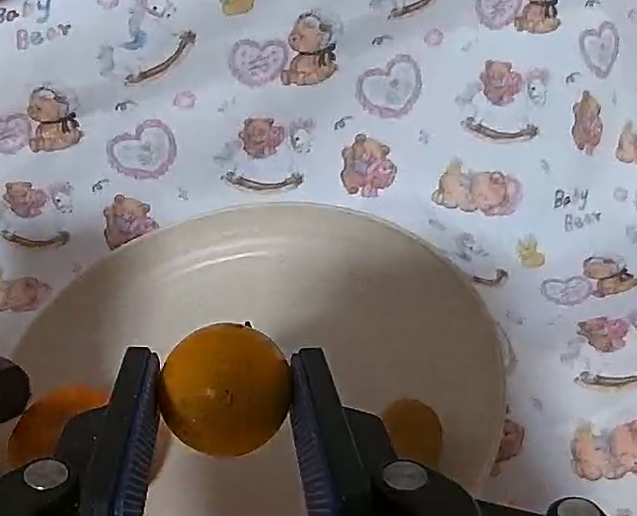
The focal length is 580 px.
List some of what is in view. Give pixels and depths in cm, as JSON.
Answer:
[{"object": "cream plate", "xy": [254, 239], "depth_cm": 27.2}, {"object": "small round orange citrus", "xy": [225, 390], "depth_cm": 11.1}]

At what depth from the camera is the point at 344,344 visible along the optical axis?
235 millimetres

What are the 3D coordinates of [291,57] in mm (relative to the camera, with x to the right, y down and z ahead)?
(-11, -96, 268)

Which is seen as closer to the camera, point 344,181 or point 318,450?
point 318,450

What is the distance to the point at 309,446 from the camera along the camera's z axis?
0.098 metres

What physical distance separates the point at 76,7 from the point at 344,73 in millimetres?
134

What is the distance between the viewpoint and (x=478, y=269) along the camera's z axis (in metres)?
0.287

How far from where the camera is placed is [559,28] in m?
0.285

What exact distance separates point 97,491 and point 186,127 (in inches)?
9.07

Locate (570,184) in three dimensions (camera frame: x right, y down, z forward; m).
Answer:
(0.142, -0.038, 0.302)

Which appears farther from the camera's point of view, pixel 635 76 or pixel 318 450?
pixel 635 76

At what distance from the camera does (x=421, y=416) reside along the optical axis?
0.613 feet

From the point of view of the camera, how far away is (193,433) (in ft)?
0.367

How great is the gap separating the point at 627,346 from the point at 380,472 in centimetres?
19.1

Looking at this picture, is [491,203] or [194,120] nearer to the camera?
[194,120]

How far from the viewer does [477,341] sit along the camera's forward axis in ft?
0.674

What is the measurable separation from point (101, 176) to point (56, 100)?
4.9 cm

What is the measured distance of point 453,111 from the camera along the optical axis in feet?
0.982
